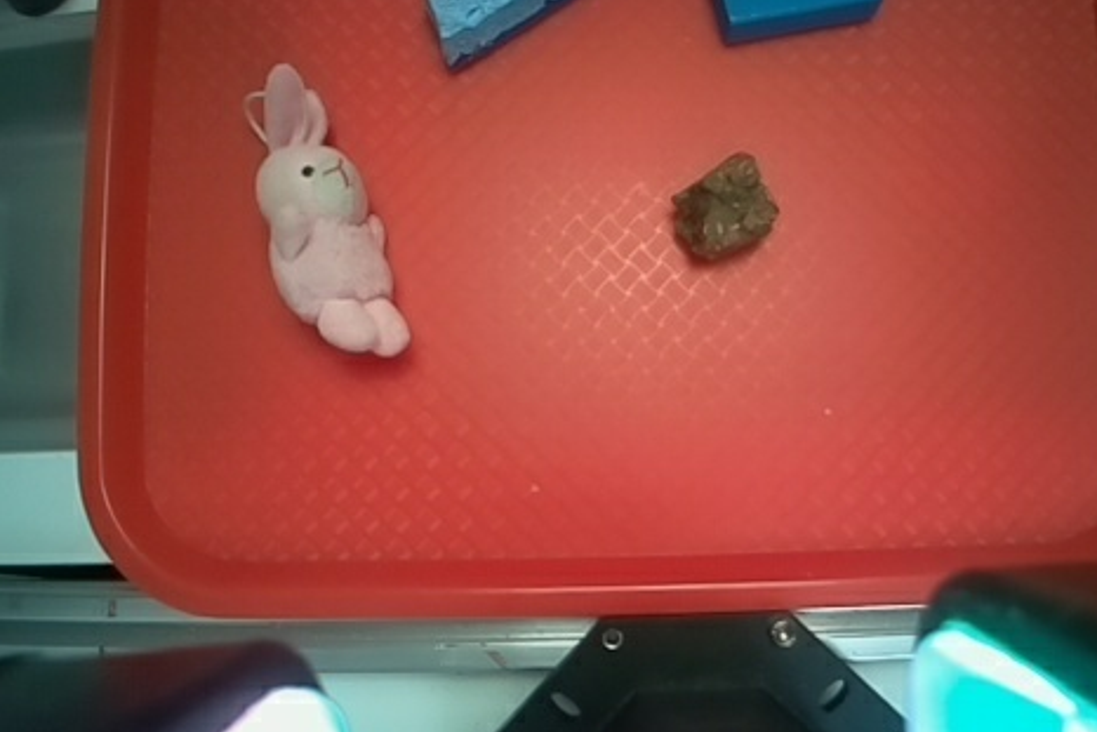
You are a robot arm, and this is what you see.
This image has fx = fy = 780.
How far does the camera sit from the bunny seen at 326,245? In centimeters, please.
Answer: 26.5 centimeters
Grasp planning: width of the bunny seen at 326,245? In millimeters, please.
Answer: 36 millimeters
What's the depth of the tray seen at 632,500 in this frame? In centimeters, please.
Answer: 28.5 centimeters
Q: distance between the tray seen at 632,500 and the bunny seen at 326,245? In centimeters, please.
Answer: 14.0 centimeters
